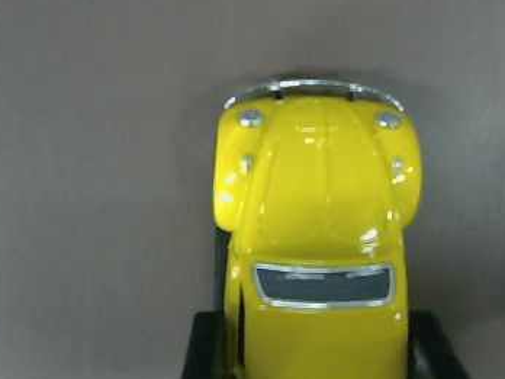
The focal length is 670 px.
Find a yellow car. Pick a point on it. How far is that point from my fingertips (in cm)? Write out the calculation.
Where the fingertips would meet: pixel (312, 352), depth ≈ 16.0 cm
Yellow car: pixel (317, 156), depth ≈ 14.3 cm
Ahead = object depth - fingertip depth = 14.3 - 16.0 = -1.7 cm
Right of the fingertips ≈ 0.0 cm
Down from the fingertips ≈ -4.8 cm
Total distance = √(ahead² + right² + down²) = √((-1.7)² + 0.0² + (-4.8)²) = 5.1 cm
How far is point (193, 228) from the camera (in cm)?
16.9
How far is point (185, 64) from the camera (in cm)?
16.5
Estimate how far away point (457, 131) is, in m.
0.170
